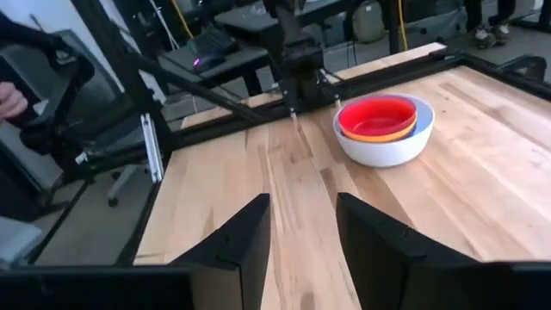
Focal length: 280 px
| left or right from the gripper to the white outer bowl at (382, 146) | Right. |
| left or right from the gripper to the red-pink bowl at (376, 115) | Right. |
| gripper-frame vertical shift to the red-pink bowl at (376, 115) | Down 4.9 cm. |
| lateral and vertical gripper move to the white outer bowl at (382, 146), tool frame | Right 13.7 cm, down 7.4 cm. |
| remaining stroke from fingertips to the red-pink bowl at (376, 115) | 39.4 cm. |
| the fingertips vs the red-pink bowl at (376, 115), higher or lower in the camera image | Lower. |
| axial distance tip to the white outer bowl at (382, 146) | 29.4 cm. |
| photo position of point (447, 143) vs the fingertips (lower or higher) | Higher. |
